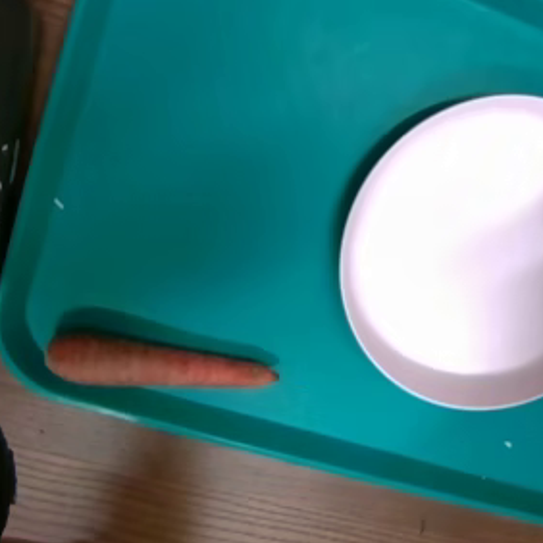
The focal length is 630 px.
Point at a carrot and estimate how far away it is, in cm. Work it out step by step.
Location: (99, 361)
Endpoints: (47, 359), (260, 363)
Size in pixels = √((260 - 47)² + (363 - 359)²) = 213 px
True size ≈ 11.8 cm
Distance = focal length · true size / size in pixels = 630 · 11.8 / 213 = 34.9 cm
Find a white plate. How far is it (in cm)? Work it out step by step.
Location: (495, 253)
Endpoints: (495, 97), (495, 407)
Size in pixels = 407 - 97 = 310 px
True size ≈ 18.8 cm
Distance = focal length · true size / size in pixels = 630 · 18.8 / 310 = 38.2 cm
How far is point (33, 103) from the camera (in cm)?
32.8
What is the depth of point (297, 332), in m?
0.38
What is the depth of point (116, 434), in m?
0.38
